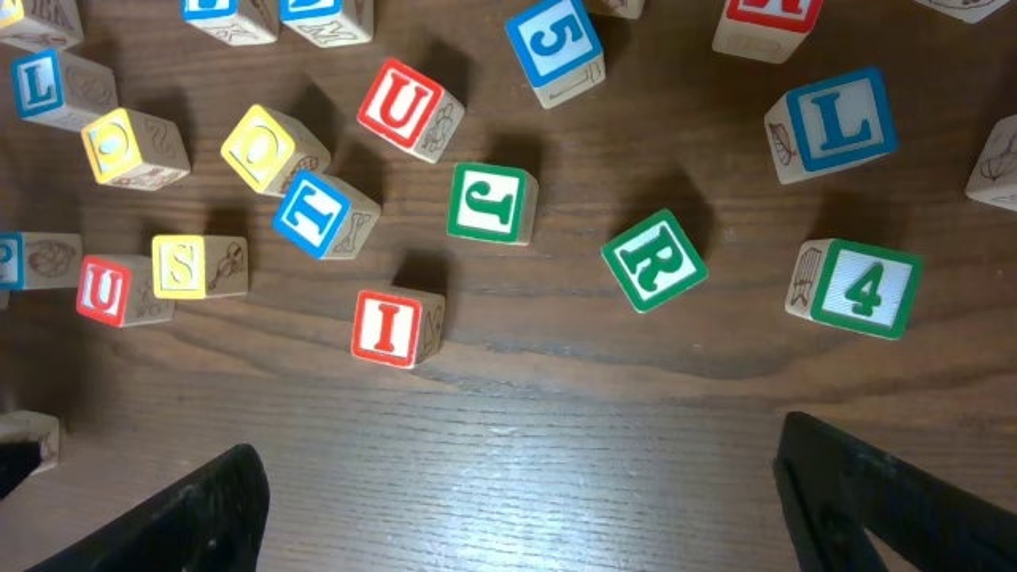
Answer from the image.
Tap the block at (831, 132) on its right side, camera view. Does the block at (831, 132) end up farther or closer, relative to the yellow-topped cube at (199, 262)?
A) farther B) closer
Answer: B
If you guide a person facing the camera toward the yellow-topped cube at (199, 262) by clock directions, with 12 straight ahead, is it closer to 9 o'clock or 3 o'clock?
A) 3 o'clock B) 9 o'clock
Answer: A
For a loop over y counting up from 0 in top-left-origin pixel coordinates, which is reached first, the wooden cube at (855, 278) or the block at (831, 132)?
A) the wooden cube B) the block
Answer: B
